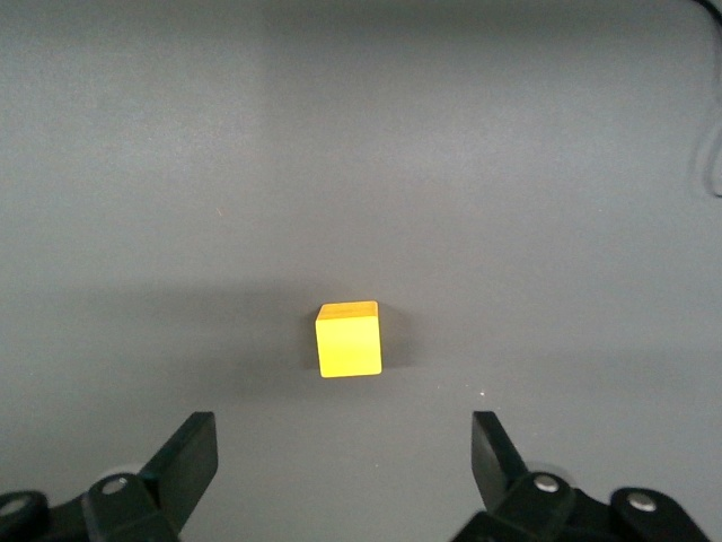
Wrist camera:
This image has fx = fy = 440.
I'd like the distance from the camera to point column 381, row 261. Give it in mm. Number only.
390
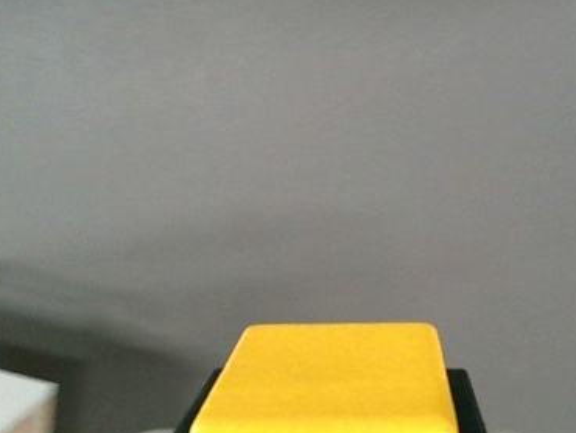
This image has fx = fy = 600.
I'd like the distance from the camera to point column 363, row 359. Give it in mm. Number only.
134
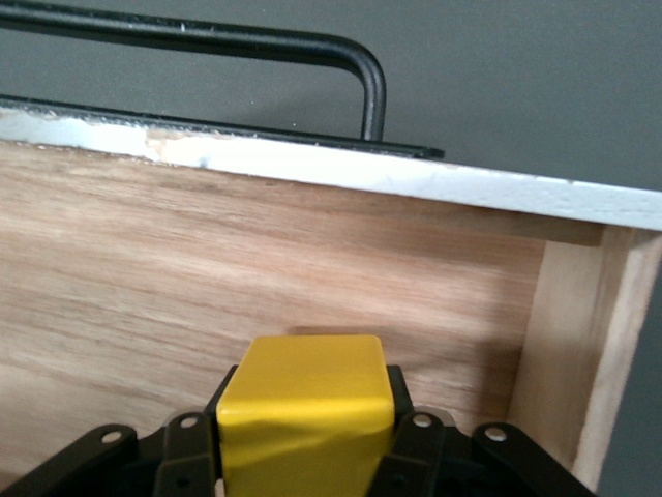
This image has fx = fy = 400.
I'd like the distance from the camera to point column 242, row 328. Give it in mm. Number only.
173
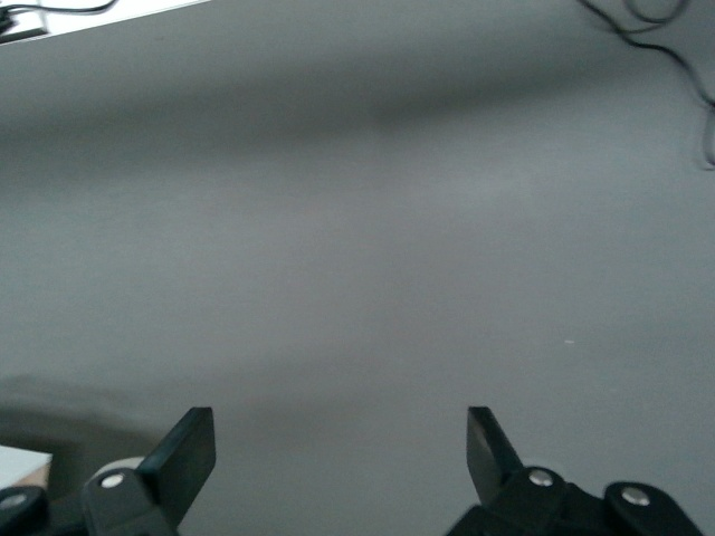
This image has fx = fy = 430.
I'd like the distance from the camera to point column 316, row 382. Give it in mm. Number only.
585
